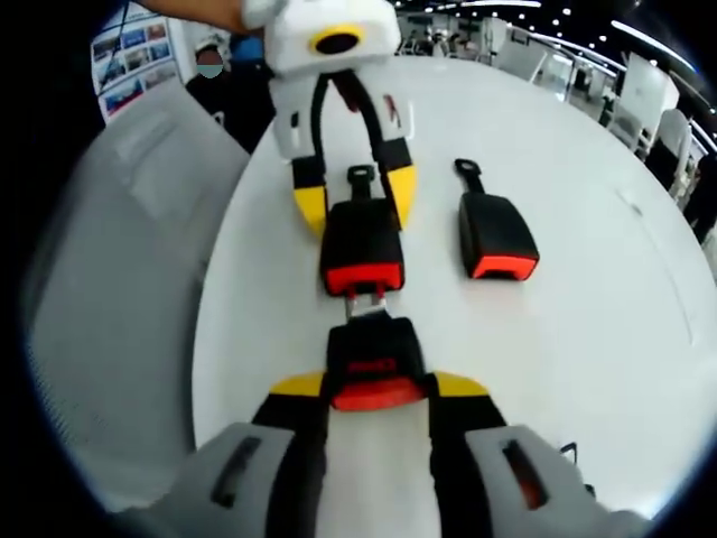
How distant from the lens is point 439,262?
17.0cm

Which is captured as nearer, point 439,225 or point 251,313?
point 251,313

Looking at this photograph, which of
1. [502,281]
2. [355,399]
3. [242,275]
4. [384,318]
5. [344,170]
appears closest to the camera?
[355,399]

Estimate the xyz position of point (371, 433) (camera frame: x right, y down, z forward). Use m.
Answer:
(0.002, 0.092, 0.113)

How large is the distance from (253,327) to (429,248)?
0.476 ft

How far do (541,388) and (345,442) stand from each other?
0.427 feet

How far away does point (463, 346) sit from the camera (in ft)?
0.445

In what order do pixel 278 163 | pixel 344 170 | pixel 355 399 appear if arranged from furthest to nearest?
pixel 278 163 → pixel 344 170 → pixel 355 399

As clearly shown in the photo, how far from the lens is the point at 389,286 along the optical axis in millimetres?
150

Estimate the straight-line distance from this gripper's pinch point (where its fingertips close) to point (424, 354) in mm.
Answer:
34

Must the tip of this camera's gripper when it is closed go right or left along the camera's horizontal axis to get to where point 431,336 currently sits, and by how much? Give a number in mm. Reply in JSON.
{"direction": "right", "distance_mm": 36}

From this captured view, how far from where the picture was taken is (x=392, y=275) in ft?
0.469

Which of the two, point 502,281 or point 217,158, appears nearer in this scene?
point 502,281

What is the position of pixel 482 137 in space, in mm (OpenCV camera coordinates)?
(168, -200, 280)

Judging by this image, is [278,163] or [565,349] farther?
[278,163]

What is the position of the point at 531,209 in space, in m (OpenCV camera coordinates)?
(0.168, -0.065, 0.196)

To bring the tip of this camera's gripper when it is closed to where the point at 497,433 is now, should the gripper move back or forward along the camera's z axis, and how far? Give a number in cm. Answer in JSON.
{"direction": "back", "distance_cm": 7.1}

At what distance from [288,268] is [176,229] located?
13.8cm

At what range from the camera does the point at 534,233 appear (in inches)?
7.01

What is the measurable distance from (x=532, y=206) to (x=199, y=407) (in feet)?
1.151

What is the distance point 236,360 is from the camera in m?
0.141

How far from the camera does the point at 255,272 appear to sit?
180 millimetres

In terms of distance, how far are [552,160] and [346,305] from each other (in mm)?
370

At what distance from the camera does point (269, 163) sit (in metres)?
0.277

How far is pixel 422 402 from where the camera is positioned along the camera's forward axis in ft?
0.394

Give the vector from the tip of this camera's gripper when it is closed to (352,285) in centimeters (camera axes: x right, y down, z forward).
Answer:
(-1.4, -5.4, 2.1)

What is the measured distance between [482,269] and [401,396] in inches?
3.77
